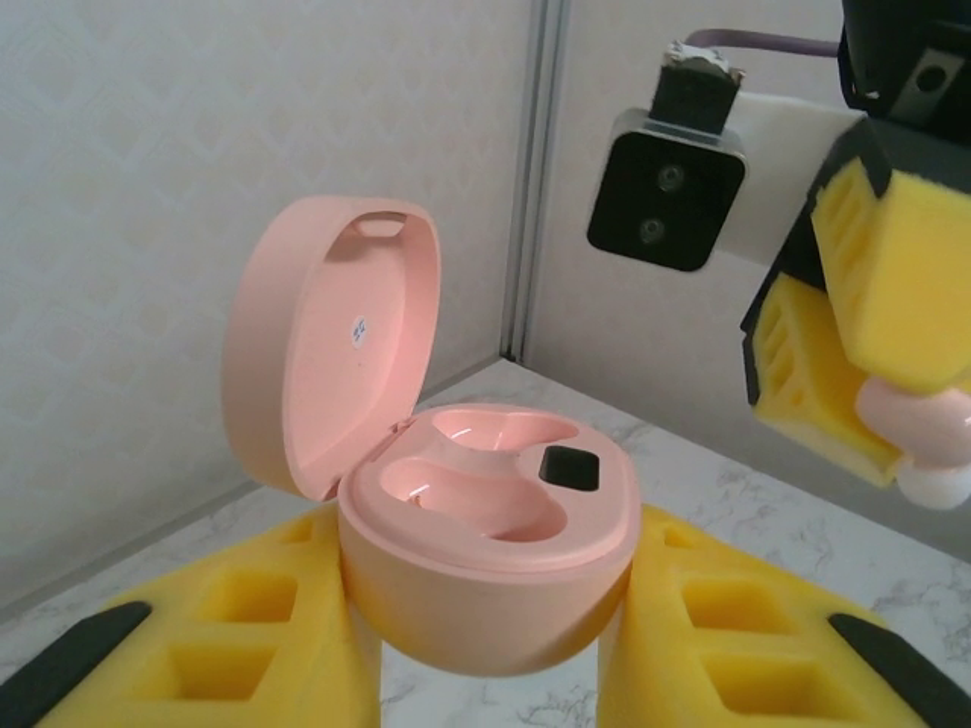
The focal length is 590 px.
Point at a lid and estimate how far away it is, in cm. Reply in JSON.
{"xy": [336, 307], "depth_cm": 8.8}
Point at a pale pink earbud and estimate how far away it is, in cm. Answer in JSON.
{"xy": [929, 428], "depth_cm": 10.3}
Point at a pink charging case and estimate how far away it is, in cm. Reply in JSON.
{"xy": [490, 519], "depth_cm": 8.0}
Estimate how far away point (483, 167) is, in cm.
73.1
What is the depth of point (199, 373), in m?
0.52
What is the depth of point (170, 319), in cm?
48.3
